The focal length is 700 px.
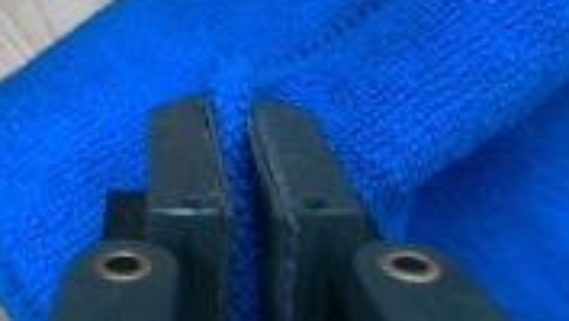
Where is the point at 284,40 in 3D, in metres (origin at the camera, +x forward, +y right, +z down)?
(0.162, 0.000, -0.028)

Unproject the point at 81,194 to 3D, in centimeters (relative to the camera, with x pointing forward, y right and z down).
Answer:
(12.1, -3.6, 0.6)

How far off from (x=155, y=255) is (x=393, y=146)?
0.05 meters

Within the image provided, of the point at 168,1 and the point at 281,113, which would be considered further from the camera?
the point at 168,1

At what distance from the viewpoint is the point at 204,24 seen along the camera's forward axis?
0.16m

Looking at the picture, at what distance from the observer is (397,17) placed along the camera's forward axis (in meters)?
0.13

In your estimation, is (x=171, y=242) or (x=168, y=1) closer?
(x=171, y=242)

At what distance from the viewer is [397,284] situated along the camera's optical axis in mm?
70

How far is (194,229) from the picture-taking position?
7.6 centimetres

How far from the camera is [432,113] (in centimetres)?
11.7

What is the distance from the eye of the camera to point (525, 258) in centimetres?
13.5

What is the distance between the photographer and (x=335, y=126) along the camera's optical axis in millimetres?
116

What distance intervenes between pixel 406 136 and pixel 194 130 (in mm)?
36

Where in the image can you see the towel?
(239, 117)

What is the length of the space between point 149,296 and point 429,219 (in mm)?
86

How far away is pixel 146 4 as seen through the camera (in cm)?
16.6

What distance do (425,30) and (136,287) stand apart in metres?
0.08

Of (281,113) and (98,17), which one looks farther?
(98,17)
